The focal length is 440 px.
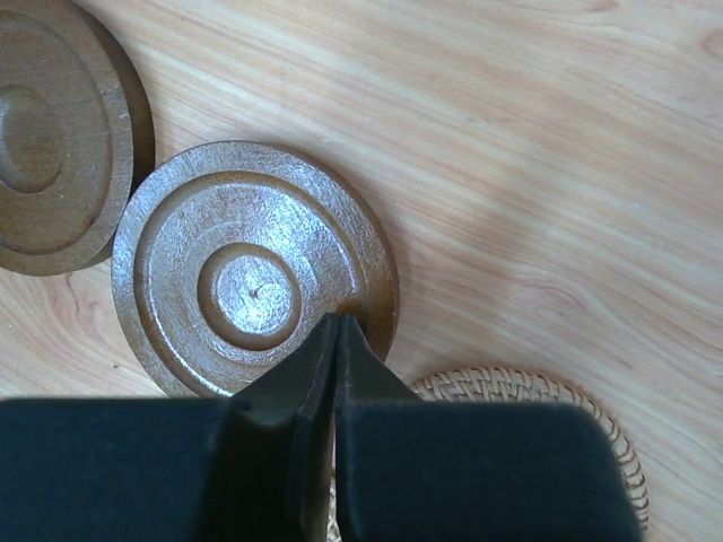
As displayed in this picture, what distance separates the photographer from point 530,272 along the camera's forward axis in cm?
14.2

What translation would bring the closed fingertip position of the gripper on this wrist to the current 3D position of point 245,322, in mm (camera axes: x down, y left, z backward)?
(0, 35, -13)

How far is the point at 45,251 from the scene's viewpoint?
17.6cm

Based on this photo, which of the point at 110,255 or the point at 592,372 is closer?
the point at 592,372

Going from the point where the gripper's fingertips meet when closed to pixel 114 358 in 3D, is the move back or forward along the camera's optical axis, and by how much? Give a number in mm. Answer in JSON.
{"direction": "forward", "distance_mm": 43}

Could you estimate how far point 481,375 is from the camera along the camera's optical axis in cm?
14.9

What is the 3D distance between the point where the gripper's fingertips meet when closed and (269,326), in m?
0.028

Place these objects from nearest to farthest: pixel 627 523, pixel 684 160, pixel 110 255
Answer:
1. pixel 627 523
2. pixel 684 160
3. pixel 110 255

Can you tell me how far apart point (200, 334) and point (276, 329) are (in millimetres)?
30

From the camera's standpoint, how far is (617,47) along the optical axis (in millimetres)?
123

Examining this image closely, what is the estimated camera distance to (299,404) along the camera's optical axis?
0.075m

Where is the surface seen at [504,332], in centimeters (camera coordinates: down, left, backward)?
(2.2, -4.9, -14.8)

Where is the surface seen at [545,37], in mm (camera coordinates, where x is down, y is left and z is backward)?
(-67, -54, -127)

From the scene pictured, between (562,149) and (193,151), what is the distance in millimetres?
118

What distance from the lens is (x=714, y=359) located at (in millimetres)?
134

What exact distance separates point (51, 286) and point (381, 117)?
0.531 ft

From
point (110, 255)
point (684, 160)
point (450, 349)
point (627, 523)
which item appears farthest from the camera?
point (110, 255)

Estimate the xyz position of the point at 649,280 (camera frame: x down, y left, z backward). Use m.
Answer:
(0.004, -0.089, -0.134)

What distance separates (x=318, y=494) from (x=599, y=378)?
0.375 feet

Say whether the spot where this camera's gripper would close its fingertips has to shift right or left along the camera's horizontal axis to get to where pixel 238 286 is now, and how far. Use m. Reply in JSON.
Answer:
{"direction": "left", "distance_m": 0.037}

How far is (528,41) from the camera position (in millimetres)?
128

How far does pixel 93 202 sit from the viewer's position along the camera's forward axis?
0.166m

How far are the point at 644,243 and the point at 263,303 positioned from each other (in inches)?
4.95

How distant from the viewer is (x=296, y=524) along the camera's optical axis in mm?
64

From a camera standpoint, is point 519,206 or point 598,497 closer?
point 598,497

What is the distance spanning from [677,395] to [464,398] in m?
0.066

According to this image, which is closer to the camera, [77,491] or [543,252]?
[77,491]
